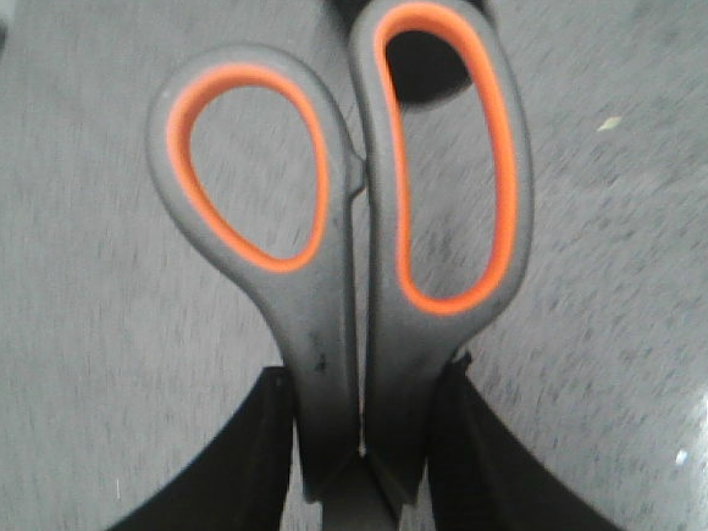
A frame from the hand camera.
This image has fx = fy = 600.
### Compute the norm of the vector from point [310, 288] to point [652, 32]. Answer in inches. Tell me briefly.
approx 11.9 in

### Measure point [264, 81] to point [93, 388], straight line. Answer in inches. Answer in a sentence.
My estimate is 12.7 in.

### Along the viewing direction, how far away is point [264, 81]? Answer in inches. Tell me briefly.
Looks like 4.1 in.

